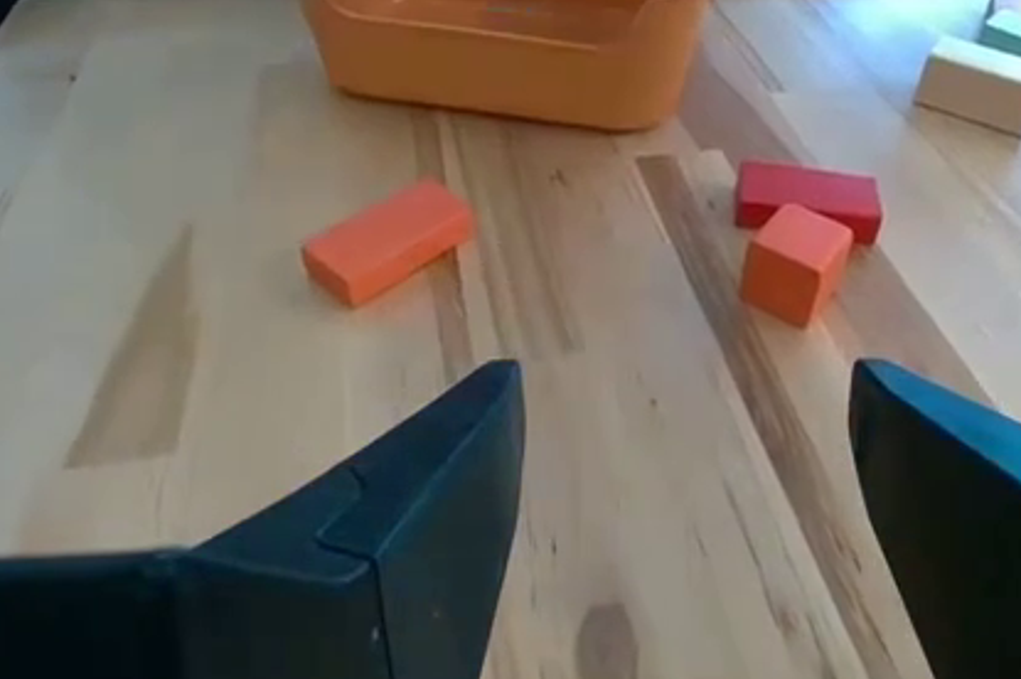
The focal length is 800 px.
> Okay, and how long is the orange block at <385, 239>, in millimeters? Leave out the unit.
65
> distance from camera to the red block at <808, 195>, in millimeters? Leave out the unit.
338
